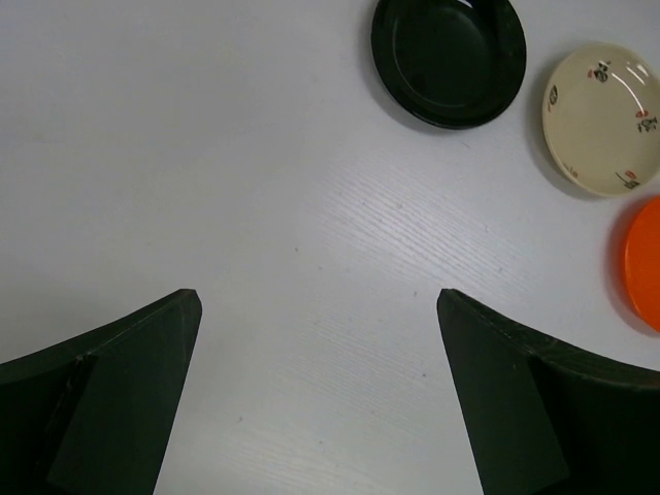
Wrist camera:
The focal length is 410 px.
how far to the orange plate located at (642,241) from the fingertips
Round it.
The orange plate located at (642,241) is located 0.41 meters from the end effector's fingertips.

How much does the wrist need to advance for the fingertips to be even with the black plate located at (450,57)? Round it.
Ignoring sideways offset, the black plate located at (450,57) is ahead of the fingertips along the gripper's pointing direction by 0.29 meters.

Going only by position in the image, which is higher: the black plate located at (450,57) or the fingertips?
In the image, the black plate located at (450,57) appears higher than the fingertips.

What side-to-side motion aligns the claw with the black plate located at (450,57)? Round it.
Relative to the jaws, the side-to-side position of the black plate located at (450,57) is 0.11 meters right.

